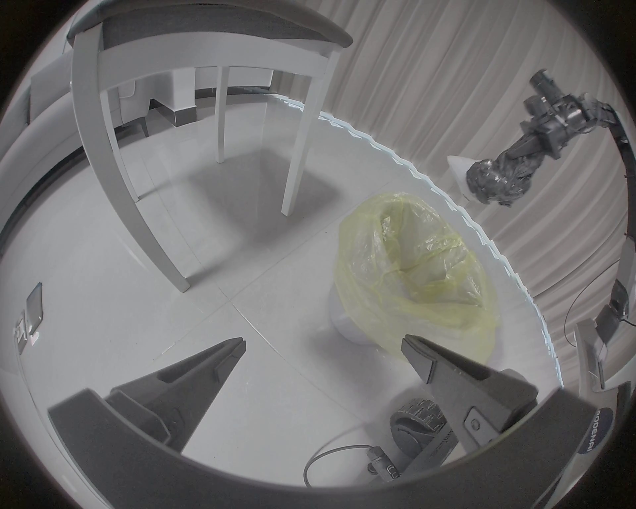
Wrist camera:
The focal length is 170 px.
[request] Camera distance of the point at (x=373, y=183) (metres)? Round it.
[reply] 0.80 m
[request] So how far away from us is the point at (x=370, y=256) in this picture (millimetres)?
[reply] 176 mm
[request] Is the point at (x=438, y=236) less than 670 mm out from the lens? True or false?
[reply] True
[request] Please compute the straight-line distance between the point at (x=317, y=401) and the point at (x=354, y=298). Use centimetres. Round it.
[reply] 25 cm
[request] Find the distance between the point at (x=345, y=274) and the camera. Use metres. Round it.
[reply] 0.19 m
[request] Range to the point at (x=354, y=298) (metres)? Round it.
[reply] 0.18 m
